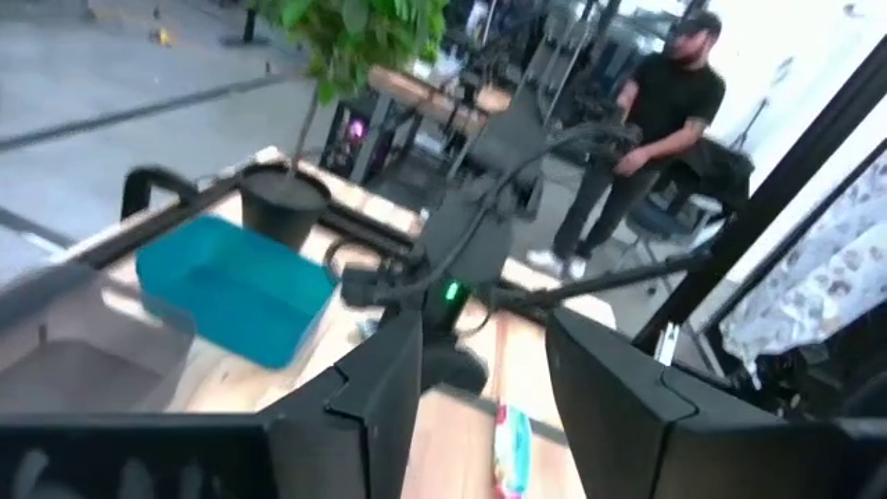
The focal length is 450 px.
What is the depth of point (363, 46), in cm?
48.5
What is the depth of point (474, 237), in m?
0.325
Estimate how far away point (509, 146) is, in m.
0.390
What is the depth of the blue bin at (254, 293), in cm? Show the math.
True size ≈ 13.5 cm
Edges: (203, 336), (255, 233)
Size in the image = √((255 − 203)² + (336 − 233)²) = 115 px
Depth = focal length × true size ÷ size in the image = 450 × 13.5 ÷ 115 = 52.8 cm
